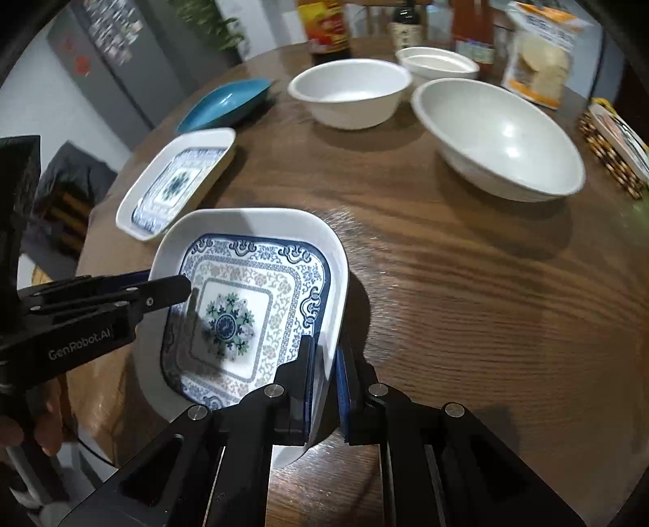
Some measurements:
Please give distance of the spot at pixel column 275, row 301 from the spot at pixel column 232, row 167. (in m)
0.166 metres
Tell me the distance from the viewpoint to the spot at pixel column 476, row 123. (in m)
0.163 metres
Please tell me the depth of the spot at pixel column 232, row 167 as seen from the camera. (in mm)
228 millimetres
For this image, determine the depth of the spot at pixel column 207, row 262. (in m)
0.165 metres
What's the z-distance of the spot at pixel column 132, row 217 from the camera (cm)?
23.7 centimetres
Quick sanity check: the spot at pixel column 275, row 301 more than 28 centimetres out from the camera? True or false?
false
